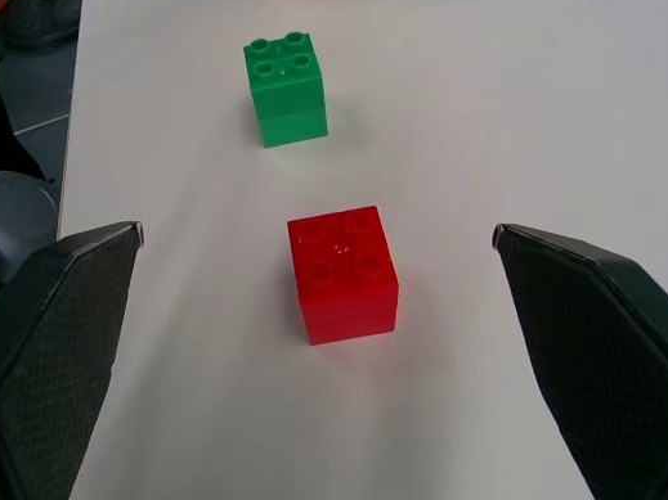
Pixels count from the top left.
From this photo, how wide is the red cube at 344,271, in millimeters? Roughly is fine. Number only.
28

What's the biggest dimension of the green cube at 282,66, in millimeters? Roughly is fine. Number only.
44

What's the actual width across the green cube at 282,66, in millimeters? Roughly is fine. Number only.
29

What's the distance to the green cube at 282,66 from the camera position, in millimeters? Roughly is fine. Number only.
206

